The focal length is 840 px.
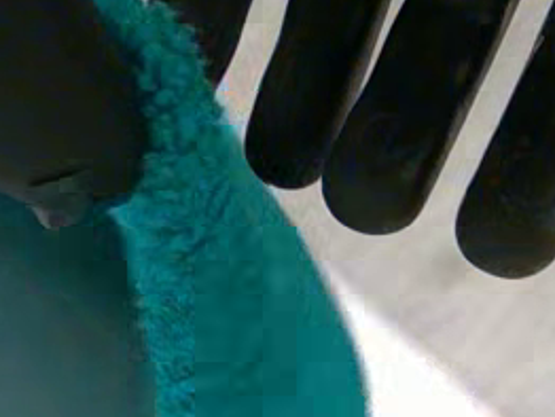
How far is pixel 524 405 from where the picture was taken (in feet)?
1.85

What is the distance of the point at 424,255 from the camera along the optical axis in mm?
595

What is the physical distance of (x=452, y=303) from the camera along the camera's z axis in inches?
23.08

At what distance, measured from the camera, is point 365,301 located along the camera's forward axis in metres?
0.61

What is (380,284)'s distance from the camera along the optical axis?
608 millimetres

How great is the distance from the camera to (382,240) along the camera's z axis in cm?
60.8
